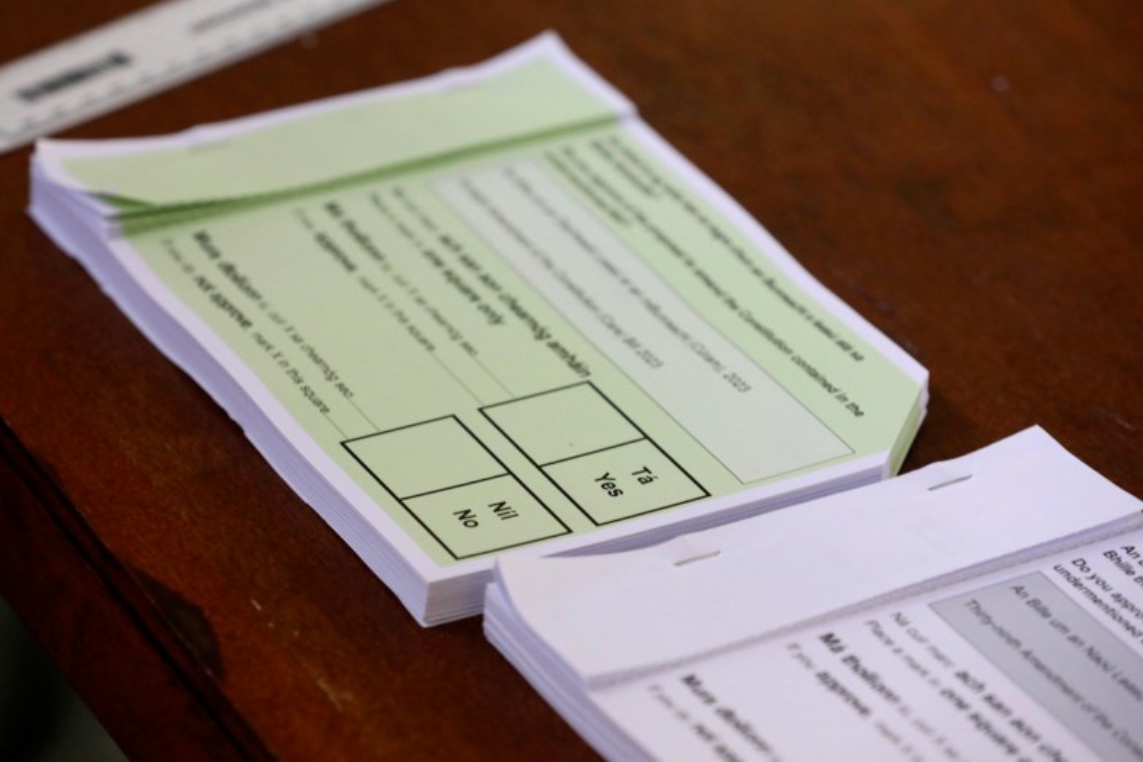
- the green ballot paper at (483,320) width estimate (cm): 15.0
- depth reading for the green ballot paper at (483,320) (cm): 63.0
